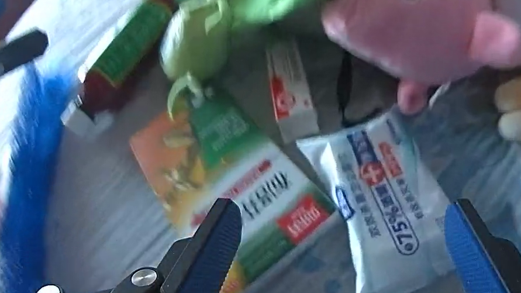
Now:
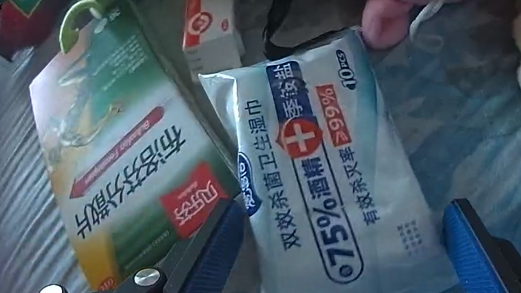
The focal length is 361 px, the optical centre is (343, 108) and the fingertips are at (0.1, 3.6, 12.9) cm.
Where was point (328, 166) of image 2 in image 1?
[391, 188]
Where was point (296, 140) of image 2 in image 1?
[370, 175]
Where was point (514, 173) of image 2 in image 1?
[502, 186]
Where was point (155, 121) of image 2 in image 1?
[265, 170]
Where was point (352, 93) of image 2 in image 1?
[399, 146]
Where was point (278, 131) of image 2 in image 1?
[359, 171]
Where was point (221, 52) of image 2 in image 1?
[306, 122]
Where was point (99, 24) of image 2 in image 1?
[196, 98]
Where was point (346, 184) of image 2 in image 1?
[402, 198]
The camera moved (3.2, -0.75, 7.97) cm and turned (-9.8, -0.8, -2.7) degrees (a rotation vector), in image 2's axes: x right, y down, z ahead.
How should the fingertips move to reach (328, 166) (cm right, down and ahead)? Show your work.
Match in image 1: (391, 188)
Lens distortion: small
Corrected for the turn = (391, 188) rotated by (9.8, 0.8, 2.7) degrees = (393, 127)
Shift in x = 393 − 328 = 65 px
Pixels from centre = 393 − 343 = 50 px
Depth = (focal length × move right − pixels from centre × move ahead) ÷ shift = (361 × 3.2 − 50 × 7.97) ÷ 65 = (1155.2 − 398.5) ÷ 65 = 756.7 ÷ 65 = 11.6 cm
Right of the camera = (x − centre x) × depth ÷ focal length = (328 − 343) × 11.6 ÷ 361 = -0.5 cm
Down from the camera = (y − centre y) × depth ÷ focal length = (166 − 108) × 11.6 ÷ 361 = 1.9 cm
Offset = (right, down, depth) − fingertips = (-0.5, 1.9, 11.6) − (0.1, 3.6, 12.9) = (-0.6, -1.7, -1.3) cm
Between the fingers? no
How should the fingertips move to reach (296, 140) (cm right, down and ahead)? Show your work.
Match in image 1: (370, 175)
Lens distortion: small
Corrected for the turn = (370, 175) rotated by (9.8, 0.8, 2.7) degrees = (373, 114)
Shift in x = 373 − 296 = 77 px
Pixels from centre = 373 − 343 = 30 px
Depth = (focal length × move right − pixels from centre × move ahead) ÷ shift = (361 × 3.2 − 30 × 7.97) ÷ 77 = (1155.2 − 239.1) ÷ 77 = 916.1 ÷ 77 = 11.9 cm
Right of the camera = (x − centre x) × depth ÷ focal length = (296 − 343) × 11.9 ÷ 361 = -1.5 cm
Down from the camera = (y − centre y) × depth ÷ focal length = (140 − 108) × 11.9 ÷ 361 = 1.1 cm
Offset = (right, down, depth) − fingertips = (-1.5, 1.1, 11.9) − (0.1, 3.6, 12.9) = (-1.6, -2.5, -1.0) cm
Between the fingers? no
